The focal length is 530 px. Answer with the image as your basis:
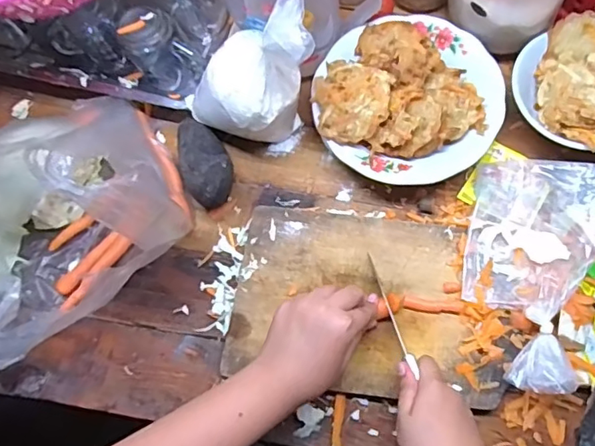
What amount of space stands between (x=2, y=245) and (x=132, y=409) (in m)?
0.214

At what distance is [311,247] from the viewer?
0.578 meters

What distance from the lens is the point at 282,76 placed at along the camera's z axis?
537mm

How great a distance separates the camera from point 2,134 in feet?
1.894

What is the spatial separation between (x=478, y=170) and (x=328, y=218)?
0.177 metres

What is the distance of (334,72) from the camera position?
58.4cm

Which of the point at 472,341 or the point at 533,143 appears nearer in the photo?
the point at 472,341

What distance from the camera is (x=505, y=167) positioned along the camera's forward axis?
1.853 feet

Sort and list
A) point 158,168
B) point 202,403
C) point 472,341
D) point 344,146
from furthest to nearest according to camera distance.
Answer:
1. point 158,168
2. point 344,146
3. point 472,341
4. point 202,403

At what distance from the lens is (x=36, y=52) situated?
0.745 metres

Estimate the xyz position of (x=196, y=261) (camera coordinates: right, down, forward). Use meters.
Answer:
(-0.104, 0.040, 0.609)

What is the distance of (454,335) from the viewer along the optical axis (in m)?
0.525

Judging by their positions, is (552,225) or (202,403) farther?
(552,225)

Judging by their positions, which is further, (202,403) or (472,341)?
(472,341)

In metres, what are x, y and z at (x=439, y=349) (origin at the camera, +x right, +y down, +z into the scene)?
(0.143, 0.126, 0.523)

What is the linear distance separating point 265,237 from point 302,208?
5.5cm

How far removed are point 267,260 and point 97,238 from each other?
0.191m

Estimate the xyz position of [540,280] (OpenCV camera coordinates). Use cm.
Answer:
(24.2, 5.8, 50.0)

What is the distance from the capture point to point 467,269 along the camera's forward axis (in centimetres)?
53.7

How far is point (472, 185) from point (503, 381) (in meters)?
0.209

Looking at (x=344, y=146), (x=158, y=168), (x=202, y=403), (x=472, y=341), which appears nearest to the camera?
(x=202, y=403)

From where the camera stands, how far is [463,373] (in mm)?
509

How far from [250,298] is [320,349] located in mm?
139
